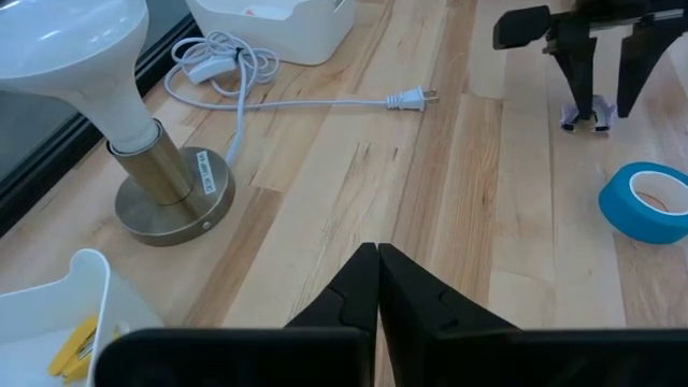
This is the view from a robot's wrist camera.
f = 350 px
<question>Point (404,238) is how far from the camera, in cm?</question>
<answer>27.6</answer>
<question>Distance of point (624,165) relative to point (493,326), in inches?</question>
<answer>13.3</answer>
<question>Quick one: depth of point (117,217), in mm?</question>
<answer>305</answer>
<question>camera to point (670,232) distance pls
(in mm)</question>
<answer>246</answer>
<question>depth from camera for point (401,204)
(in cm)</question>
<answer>29.5</answer>
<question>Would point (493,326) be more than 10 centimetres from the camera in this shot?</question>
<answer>no</answer>
